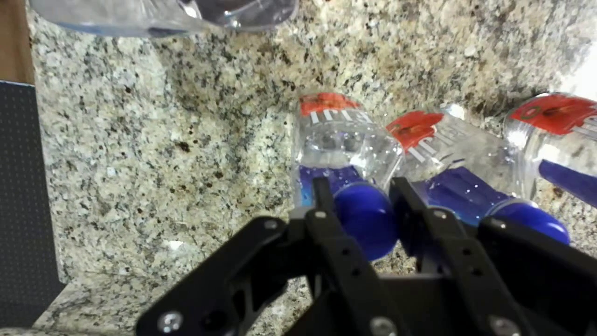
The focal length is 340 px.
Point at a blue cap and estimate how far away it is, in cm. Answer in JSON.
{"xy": [364, 206], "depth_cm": 14.8}
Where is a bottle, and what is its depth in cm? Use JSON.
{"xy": [347, 150], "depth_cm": 19.2}
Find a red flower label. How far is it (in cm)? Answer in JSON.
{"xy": [556, 112], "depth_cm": 27.1}
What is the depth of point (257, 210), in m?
0.351
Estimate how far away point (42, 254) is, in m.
1.350
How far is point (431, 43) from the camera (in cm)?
29.8
